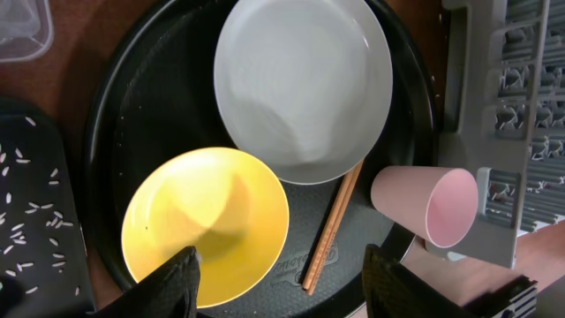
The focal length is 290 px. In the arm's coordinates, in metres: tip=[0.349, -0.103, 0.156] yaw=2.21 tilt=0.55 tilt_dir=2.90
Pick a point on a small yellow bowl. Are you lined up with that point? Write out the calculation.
Small yellow bowl: at (208, 203)
Spot straight below the gripper: (196, 179)
Error right in the picture ≈ 0.009 m
Error up in the picture ≈ -0.021 m
Picture right, in the arm's axes = (cos(yaw), sin(yaw)) = (cos(2.21), sin(2.21)) = (-0.597, 0.803)
Picture up, in the arm's axes = (-sin(yaw), cos(yaw)) = (-0.803, -0.597)
Move = error right × picture right + error up × picture up = 0.009 × (-0.597, 0.803) + (-0.021) × (-0.803, -0.597) = (0.011, 0.020) m
Goal = tip + move = (0.349, -0.103) + (0.011, 0.020) = (0.360, -0.083) m
Distance to move = √(0.011² + 0.020²) = 0.023 m
Lined up (within 0.02 m)? 0.023 ≥ 0.02, so no
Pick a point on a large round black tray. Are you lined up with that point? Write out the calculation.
Large round black tray: at (154, 120)
Spot straight below the gripper: (196, 179)
Error right in the picture ≈ -0.032 m
Error up in the picture ≈ 0.050 m
Picture right, in the arm's axes = (cos(yaw), sin(yaw)) = (cos(2.21), sin(2.21)) = (-0.597, 0.803)
Picture up, in the arm's axes = (-sin(yaw), cos(yaw)) = (-0.803, -0.597)
Move = error right × picture right + error up × picture up = -0.032 × (-0.597, 0.803) + 0.050 × (-0.803, -0.597) = (-0.021, -0.056) m
Goal = tip + move = (0.349, -0.103) + (-0.021, -0.056) = (0.328, -0.159) m
Distance to move = √((-0.021)² + (-0.056)²) = 0.060 m
Lined up (within 0.02 m)? 0.060 ≥ 0.02, so no
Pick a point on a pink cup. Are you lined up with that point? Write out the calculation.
Pink cup: at (425, 195)
Spot straight below the gripper: (196, 179)
Error right in the picture ≈ 0.187 m
Error up in the picture ≈ -0.015 m
Picture right, in the arm's axes = (cos(yaw), sin(yaw)) = (cos(2.21), sin(2.21)) = (-0.597, 0.803)
Picture up, in the arm's axes = (-sin(yaw), cos(yaw)) = (-0.803, -0.597)
Move = error right × picture right + error up × picture up = 0.187 × (-0.597, 0.803) + (-0.015) × (-0.803, -0.597) = (-0.100, 0.159) m
Goal = tip + move = (0.349, -0.103) + (-0.100, 0.159) = (0.249, 0.056) m
Distance to move = √((-0.100)² + 0.159²) = 0.188 m
Lined up (within 0.02 m)? 0.188 ≥ 0.02, so no
